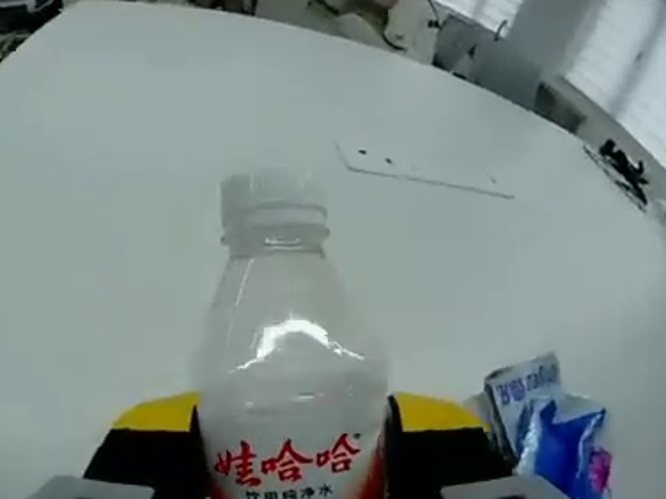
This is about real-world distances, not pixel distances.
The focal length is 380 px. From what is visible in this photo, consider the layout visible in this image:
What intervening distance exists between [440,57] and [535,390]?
2397 mm

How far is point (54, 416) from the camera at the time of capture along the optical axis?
137 mm

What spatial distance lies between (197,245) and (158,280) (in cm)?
4.2

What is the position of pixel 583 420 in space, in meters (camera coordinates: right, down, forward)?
(0.178, 0.120, 0.198)

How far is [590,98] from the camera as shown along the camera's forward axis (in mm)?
2146

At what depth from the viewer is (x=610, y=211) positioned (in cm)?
76.7

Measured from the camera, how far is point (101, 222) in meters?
0.228

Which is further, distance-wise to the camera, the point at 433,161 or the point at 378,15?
the point at 378,15

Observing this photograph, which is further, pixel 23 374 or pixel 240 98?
pixel 240 98

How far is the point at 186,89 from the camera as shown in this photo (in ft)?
1.303

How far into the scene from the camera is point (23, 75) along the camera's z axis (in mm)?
309

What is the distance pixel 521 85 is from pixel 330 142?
5.538ft

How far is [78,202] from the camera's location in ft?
0.756

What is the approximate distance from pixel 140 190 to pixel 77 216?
5.7cm

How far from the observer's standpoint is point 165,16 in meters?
0.590

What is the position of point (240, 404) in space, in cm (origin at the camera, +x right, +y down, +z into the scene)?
(-2.0, 3.5, 7.8)

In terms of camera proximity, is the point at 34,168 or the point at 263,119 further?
the point at 263,119

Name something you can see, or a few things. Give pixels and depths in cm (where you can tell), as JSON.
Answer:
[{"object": "water bottle", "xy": [291, 413]}, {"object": "white worktop", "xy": [73, 220], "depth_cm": 21.9}]
